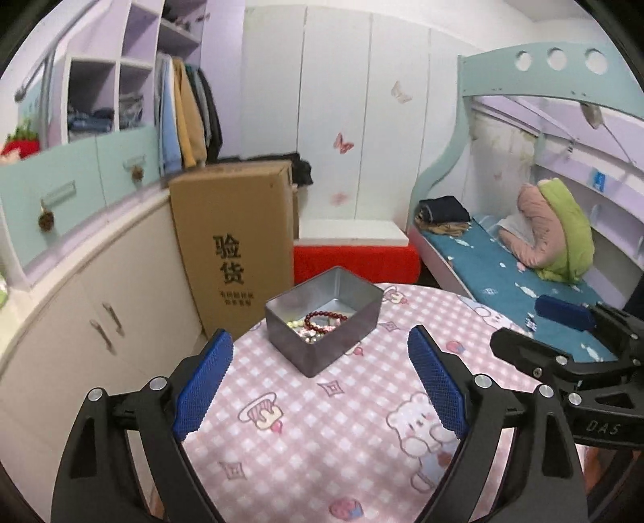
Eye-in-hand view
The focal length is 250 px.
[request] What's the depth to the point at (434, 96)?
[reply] 1188 millimetres
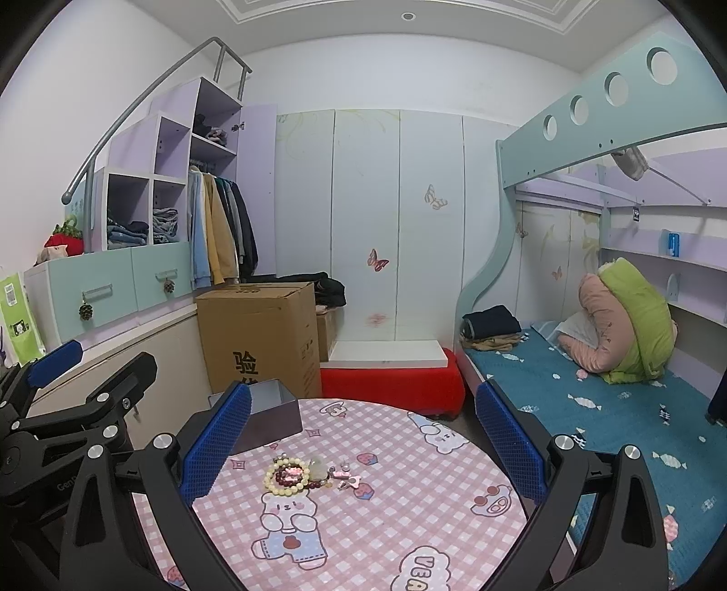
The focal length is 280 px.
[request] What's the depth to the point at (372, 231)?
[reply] 1615 millimetres
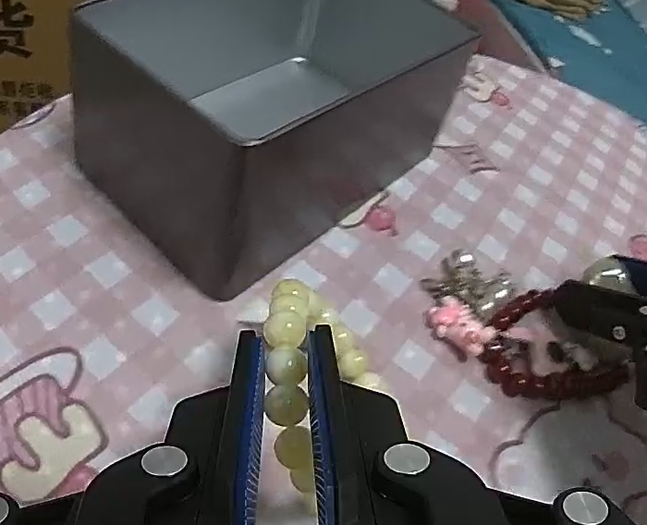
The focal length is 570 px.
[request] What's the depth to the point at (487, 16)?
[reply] 1286 millimetres
